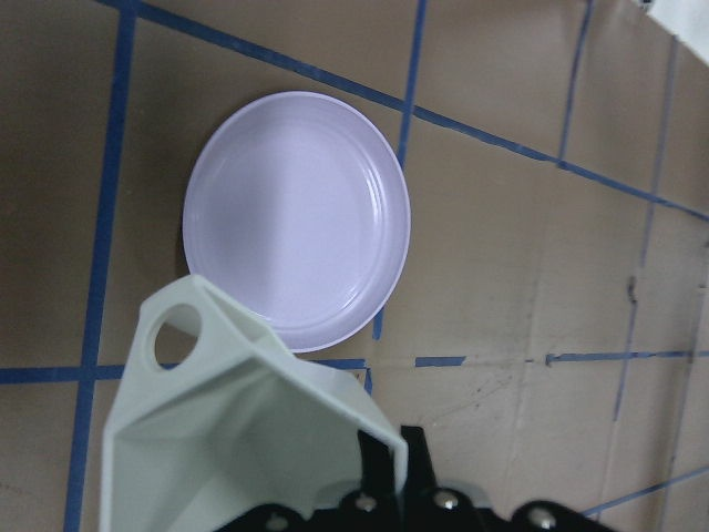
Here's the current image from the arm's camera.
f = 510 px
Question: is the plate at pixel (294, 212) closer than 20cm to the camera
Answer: No

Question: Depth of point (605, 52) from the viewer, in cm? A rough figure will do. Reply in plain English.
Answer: The distance between the lens and point (605, 52) is 63cm.

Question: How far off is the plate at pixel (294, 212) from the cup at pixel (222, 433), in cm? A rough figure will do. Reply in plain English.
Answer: The estimated distance from the plate at pixel (294, 212) to the cup at pixel (222, 433) is 25cm.

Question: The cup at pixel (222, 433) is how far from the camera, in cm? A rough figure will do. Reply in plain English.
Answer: The camera is separated from the cup at pixel (222, 433) by 18cm.

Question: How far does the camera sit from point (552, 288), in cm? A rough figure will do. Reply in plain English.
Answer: Relative to the camera, point (552, 288) sits at a depth of 63cm.

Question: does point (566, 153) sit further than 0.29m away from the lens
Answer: Yes

